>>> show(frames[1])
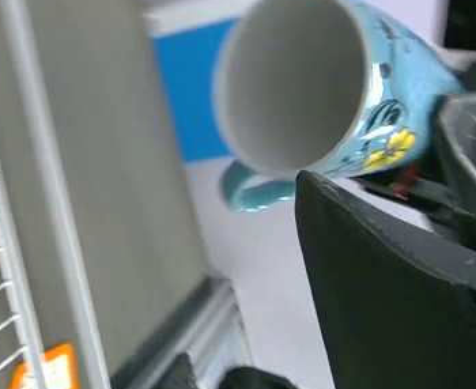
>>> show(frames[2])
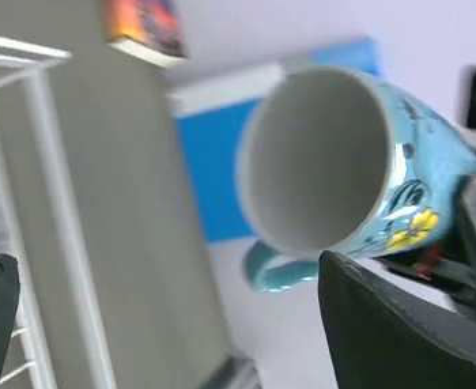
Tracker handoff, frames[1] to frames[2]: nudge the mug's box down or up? down
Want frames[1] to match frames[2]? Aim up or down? up
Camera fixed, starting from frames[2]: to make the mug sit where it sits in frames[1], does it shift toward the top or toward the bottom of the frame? toward the top
